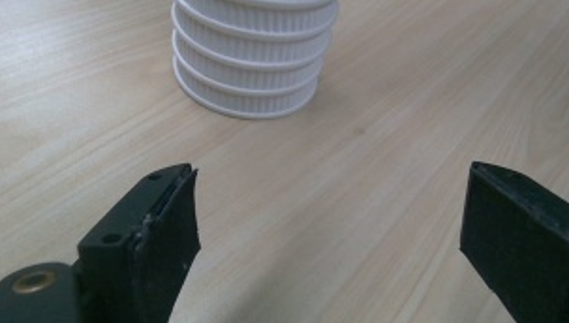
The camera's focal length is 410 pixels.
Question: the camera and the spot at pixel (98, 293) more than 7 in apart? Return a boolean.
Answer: false

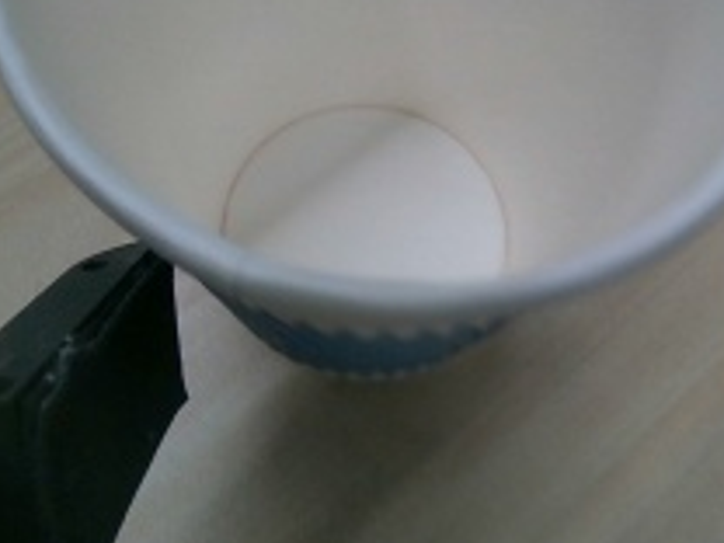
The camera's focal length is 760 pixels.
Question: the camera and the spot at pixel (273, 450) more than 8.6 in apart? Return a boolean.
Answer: false

